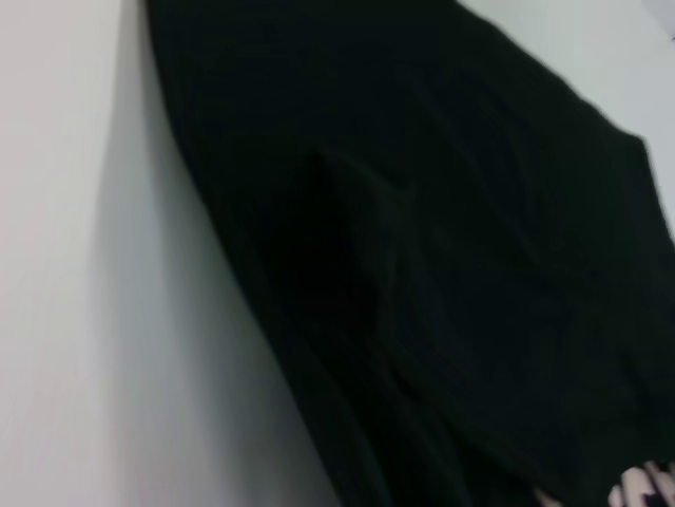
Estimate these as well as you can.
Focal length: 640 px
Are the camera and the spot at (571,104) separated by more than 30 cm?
yes
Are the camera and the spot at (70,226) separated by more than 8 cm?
yes
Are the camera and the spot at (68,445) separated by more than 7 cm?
yes
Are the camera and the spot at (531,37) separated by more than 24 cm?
yes
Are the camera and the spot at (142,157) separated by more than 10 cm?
yes
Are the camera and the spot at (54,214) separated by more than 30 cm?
no
